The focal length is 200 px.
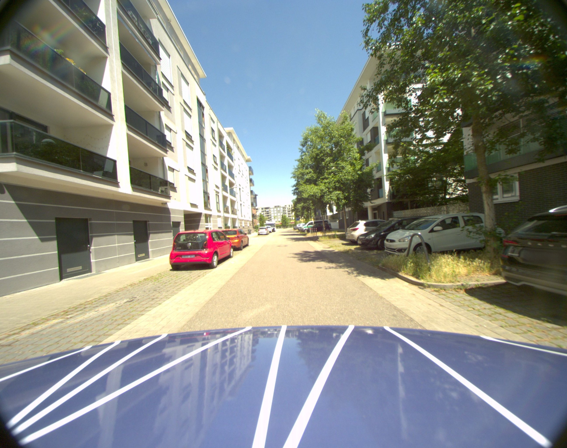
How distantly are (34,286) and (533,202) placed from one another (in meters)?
18.2

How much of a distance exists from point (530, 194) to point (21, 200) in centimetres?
1826

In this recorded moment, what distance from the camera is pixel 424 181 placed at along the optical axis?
15.0 meters

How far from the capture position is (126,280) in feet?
22.5

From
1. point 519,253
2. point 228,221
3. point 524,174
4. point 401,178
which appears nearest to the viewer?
point 519,253

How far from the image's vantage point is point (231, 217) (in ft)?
92.8

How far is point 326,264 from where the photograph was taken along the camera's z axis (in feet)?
26.7

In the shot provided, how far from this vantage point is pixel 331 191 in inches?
636

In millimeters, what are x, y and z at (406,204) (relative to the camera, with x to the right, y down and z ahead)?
(12542, -2230, 20561)

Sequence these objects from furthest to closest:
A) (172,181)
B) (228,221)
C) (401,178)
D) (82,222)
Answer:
(228,221), (401,178), (172,181), (82,222)

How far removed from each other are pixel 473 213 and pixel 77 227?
18553 mm

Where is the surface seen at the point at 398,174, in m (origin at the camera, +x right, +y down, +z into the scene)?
(9.68, -4.37, 16.97)

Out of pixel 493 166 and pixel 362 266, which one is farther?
pixel 493 166

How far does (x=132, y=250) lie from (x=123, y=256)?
0.60 metres

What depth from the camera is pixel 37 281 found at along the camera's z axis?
5.96 metres

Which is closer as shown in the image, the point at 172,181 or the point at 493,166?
the point at 493,166

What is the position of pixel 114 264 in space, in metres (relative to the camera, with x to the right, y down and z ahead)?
(-7.38, 1.66, 8.62)

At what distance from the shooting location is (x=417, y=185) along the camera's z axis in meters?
16.0

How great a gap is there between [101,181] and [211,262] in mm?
5338

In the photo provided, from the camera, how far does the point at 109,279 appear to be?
23.6ft

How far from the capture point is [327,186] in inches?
671

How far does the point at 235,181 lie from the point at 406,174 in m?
23.8

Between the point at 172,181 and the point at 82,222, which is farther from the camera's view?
the point at 172,181
